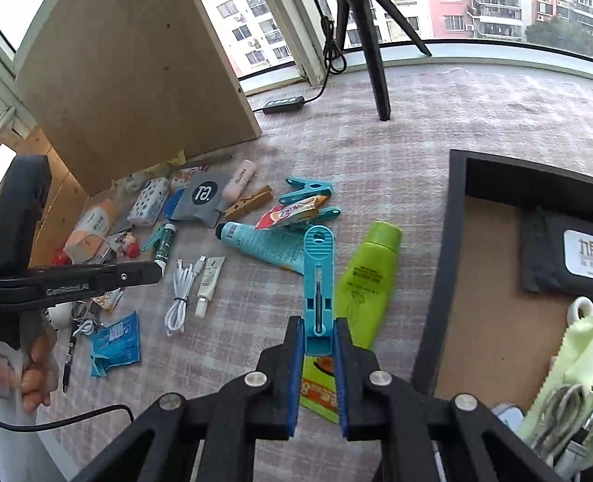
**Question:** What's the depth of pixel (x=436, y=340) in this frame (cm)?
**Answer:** 13.6

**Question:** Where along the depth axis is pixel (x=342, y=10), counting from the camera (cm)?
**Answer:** 25.8

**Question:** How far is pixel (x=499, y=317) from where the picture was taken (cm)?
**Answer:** 16.0

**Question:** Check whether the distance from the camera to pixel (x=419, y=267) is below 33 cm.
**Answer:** yep

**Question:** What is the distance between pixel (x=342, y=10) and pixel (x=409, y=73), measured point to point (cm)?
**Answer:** 13.8

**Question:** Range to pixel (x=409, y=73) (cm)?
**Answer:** 33.2

